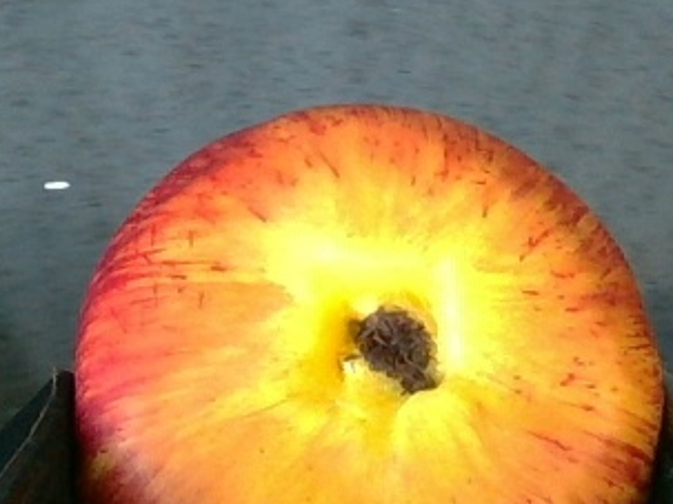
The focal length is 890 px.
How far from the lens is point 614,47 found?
32.6 centimetres

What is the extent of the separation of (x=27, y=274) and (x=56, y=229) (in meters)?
0.017

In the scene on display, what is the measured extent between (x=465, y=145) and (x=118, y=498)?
0.162 ft

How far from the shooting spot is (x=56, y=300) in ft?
0.831

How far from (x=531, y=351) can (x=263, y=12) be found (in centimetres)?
26.1

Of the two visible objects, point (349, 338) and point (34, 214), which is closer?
point (349, 338)

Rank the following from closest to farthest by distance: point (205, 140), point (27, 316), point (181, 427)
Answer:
point (181, 427) < point (27, 316) < point (205, 140)

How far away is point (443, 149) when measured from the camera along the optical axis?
9.2 cm

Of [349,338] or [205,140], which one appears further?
[205,140]

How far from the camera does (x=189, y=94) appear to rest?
11.76 inches

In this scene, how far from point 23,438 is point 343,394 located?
0.031 metres

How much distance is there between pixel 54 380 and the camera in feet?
0.303

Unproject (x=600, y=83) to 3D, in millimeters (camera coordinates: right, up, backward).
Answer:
(92, 59, -316)

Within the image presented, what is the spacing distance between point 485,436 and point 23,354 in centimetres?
19.1

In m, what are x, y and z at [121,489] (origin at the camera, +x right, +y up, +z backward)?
(-0.020, -0.022, -0.082)

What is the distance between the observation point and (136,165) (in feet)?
0.921

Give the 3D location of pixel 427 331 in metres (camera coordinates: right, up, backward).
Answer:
(0.008, -0.007, -0.085)

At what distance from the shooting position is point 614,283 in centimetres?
9.0

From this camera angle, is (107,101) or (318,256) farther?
(107,101)

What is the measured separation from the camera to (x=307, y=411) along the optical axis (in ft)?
0.269

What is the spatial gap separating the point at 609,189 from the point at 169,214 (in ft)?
0.744

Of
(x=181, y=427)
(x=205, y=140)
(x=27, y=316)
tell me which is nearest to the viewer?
(x=181, y=427)

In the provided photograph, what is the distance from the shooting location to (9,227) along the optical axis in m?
0.265
